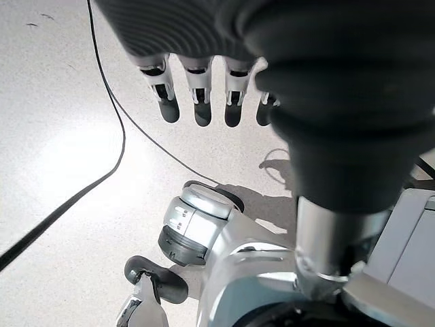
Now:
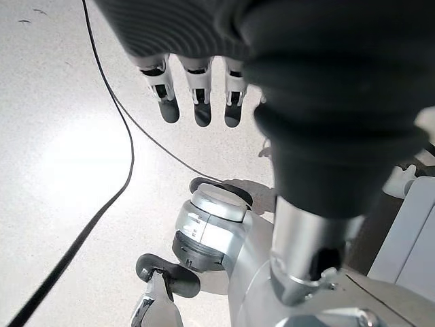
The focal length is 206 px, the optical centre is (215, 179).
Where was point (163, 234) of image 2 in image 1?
[153, 236]
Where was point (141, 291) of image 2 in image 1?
[128, 293]
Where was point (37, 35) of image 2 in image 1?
[43, 39]
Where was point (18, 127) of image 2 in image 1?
[17, 124]
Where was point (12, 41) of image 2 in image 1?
[19, 43]
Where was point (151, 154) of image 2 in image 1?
[147, 156]
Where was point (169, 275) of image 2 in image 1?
[158, 279]
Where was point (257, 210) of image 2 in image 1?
[249, 216]
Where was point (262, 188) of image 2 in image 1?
[254, 194]
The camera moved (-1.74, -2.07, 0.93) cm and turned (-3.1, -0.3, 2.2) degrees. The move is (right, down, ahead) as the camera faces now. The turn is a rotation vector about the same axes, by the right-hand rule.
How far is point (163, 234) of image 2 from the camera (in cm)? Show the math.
Same point in image 1: (153, 236)
Lens distortion: small
Without the rotation = (153, 236) rotated by (3.1, 0.3, -2.2) degrees = (157, 226)
Disparity in y = 226 - 234 = -8 px, too small to triangulate
Estimated depth ~ 61.9 cm
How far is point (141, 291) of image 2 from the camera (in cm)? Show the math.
Same point in image 1: (128, 293)
Lens distortion: small
Without the rotation = (128, 293) rotated by (3.1, 0.3, -2.2) degrees = (136, 282)
Disparity in y = 282 - 291 = -9 px, too small to triangulate
Estimated depth ~ 61.1 cm
